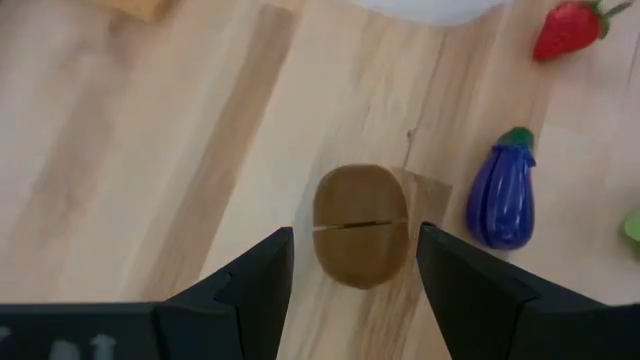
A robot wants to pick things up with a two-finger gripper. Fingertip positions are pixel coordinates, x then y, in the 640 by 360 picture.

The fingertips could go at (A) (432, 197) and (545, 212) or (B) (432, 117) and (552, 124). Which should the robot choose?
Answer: A

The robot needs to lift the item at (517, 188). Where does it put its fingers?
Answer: [[439, 193], [537, 197]]

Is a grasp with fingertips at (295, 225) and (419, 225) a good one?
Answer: Yes

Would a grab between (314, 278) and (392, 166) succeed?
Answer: Yes

